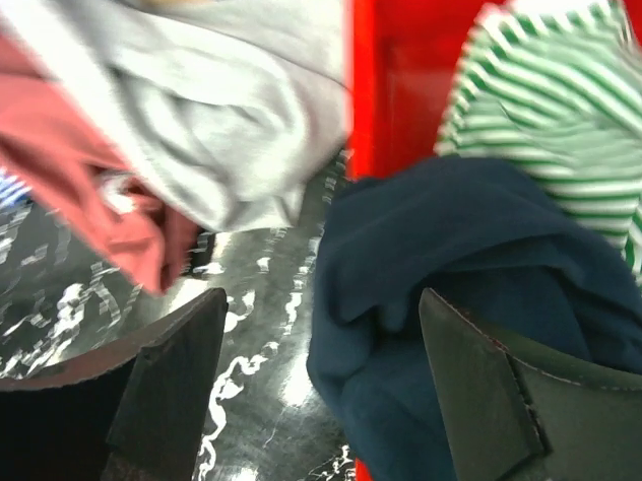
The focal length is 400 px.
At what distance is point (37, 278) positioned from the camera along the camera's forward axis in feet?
1.259

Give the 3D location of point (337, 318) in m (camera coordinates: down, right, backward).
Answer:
(0.033, 0.007, -0.168)

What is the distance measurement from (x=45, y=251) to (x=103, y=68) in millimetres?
201

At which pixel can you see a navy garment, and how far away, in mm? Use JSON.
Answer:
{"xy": [455, 261], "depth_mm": 159}

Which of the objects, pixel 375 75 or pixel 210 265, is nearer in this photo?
pixel 375 75

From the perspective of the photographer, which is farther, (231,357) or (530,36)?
(231,357)

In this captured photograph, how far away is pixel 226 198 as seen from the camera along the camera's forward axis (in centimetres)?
29.5

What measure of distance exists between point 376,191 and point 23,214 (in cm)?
36.5

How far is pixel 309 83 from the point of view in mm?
286

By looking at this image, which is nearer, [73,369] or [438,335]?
[73,369]

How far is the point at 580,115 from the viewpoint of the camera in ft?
0.668

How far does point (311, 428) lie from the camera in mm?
339

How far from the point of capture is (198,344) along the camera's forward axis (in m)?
0.115

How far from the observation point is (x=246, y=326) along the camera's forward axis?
1.126ft

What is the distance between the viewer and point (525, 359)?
0.258 ft

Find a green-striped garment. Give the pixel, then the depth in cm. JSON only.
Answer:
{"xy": [547, 110], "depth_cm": 20.7}

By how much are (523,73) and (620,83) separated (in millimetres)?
45

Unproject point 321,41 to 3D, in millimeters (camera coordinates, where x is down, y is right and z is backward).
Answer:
(-149, 0, -296)

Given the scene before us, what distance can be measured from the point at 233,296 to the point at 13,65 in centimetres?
23.2
